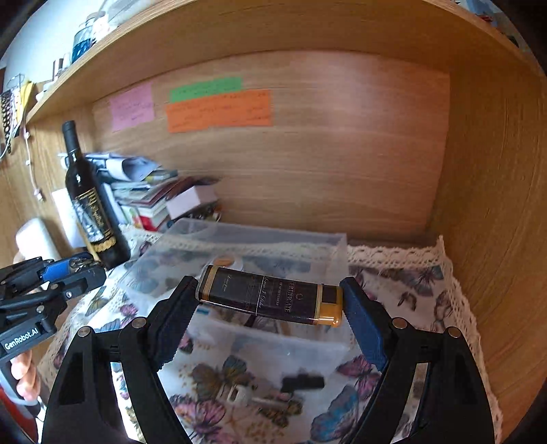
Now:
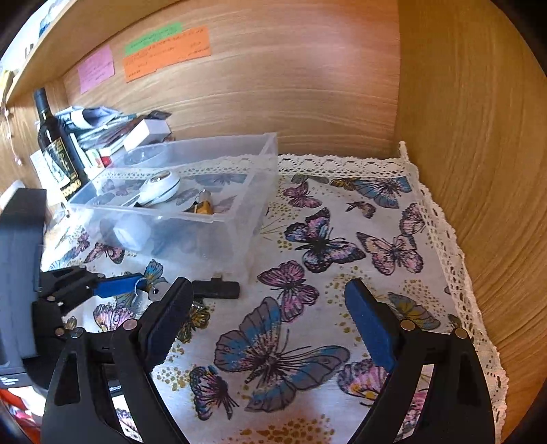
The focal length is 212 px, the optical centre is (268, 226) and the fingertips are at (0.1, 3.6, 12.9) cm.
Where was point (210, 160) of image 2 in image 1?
[267, 243]
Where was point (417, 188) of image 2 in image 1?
[449, 280]
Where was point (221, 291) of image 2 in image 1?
[309, 384]
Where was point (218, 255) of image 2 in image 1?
[303, 355]
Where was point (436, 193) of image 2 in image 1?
[464, 285]
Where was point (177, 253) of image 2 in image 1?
[258, 350]
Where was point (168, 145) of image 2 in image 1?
[226, 225]
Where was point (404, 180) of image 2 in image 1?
[438, 268]
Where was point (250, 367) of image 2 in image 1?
[339, 436]
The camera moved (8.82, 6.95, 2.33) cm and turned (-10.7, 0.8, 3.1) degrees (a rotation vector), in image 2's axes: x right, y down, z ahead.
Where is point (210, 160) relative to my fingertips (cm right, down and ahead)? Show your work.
Match in image 1: (267, 243)
Lens distortion: too large to triangulate
Estimated depth ≈ 31.6 cm
Right of the camera ≈ -9.3 cm
Down from the camera ≈ -10.6 cm
Offset = (right, down, depth) − fingertips = (-9.3, -10.6, 31.6) − (0.1, 3.6, 12.9) = (-9.4, -14.2, 18.7) cm
If I closed now, would that point be between the fingertips? no
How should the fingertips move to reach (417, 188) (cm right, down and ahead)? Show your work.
Match in image 1: (449, 280)
Lens distortion: too large to triangulate
Estimated depth ≈ 21.1 cm
Right of the camera ≈ 18.4 cm
Down from the camera ≈ -4.7 cm
Offset = (right, down, depth) − fingertips = (18.4, -4.7, 21.1) − (0.1, 3.6, 12.9) = (18.3, -8.3, 8.2) cm
If I closed now, would that point be between the fingertips? no
